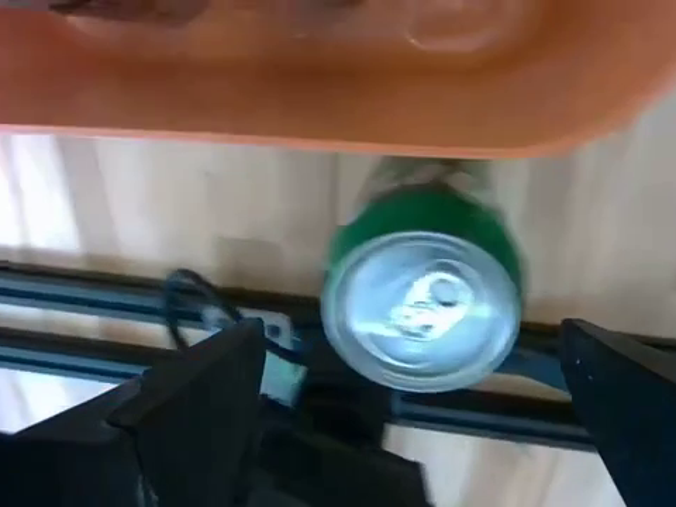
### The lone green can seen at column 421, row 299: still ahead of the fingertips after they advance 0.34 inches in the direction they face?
Yes.

